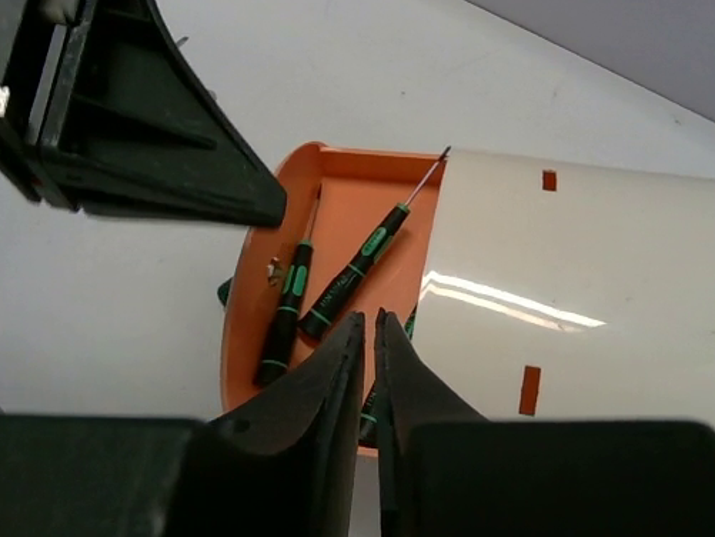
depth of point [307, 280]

About 14.1 in.

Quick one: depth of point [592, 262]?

About 10.0 in.

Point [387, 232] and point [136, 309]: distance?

About 13.6 in.

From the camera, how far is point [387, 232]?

About 13.5 in.

